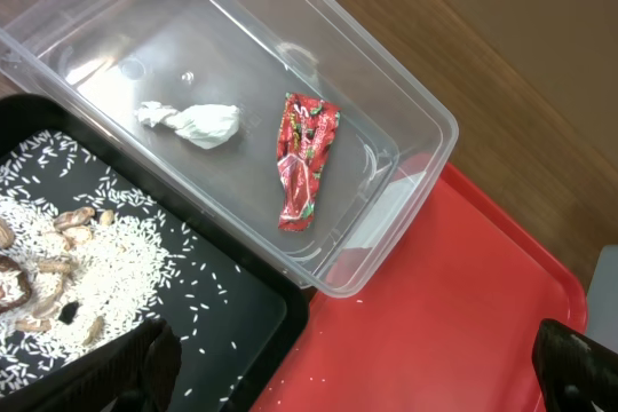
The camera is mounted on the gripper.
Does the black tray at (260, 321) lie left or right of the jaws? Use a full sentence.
With the gripper as reference, the black tray at (260, 321) sits to the left.
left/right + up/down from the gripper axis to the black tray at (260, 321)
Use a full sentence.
The sideways and vertical offset from the gripper's axis to the black tray at (260, 321) is 82mm to the left and 156mm down.
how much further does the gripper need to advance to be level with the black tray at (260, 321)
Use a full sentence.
Along the gripper's pointing direction, the black tray at (260, 321) lies ahead of the fingertips by 172mm.
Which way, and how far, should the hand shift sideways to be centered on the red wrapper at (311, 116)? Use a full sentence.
Compared with the fingertips, the red wrapper at (311, 116) sits off to the side by 44mm to the left.
